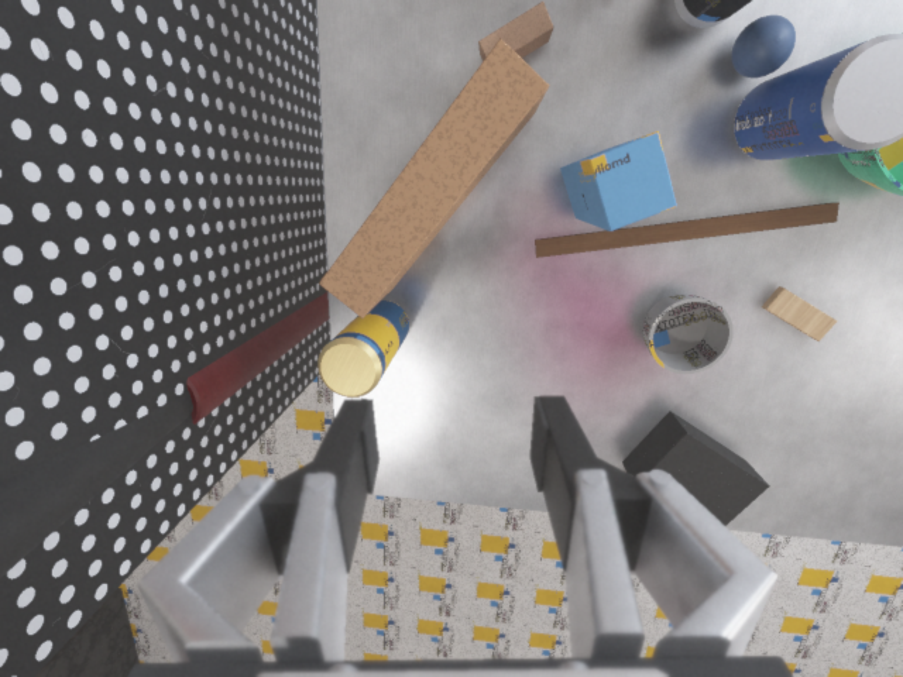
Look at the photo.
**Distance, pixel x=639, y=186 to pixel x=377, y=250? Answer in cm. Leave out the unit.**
18.9

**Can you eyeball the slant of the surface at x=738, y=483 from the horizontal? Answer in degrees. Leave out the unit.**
0

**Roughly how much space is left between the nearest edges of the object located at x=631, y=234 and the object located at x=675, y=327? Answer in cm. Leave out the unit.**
5.1

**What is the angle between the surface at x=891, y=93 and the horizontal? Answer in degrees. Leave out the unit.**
0

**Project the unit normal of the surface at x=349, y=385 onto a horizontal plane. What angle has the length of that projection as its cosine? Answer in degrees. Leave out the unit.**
90

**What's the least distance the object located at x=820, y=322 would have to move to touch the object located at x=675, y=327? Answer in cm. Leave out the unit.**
4.5

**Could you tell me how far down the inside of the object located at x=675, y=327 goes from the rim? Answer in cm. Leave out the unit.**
3.5

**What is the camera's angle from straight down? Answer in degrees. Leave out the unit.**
19

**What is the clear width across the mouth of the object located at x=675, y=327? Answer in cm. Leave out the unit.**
6.9

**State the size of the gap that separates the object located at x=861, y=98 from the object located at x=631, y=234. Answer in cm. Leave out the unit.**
4.4

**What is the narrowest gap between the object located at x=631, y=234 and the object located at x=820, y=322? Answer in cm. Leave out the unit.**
5.6

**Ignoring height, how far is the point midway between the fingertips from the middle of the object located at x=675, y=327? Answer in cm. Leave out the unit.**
20.8

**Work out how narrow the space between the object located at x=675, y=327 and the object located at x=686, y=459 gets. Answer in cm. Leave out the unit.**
5.8

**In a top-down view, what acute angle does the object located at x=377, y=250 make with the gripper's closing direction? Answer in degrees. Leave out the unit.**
49

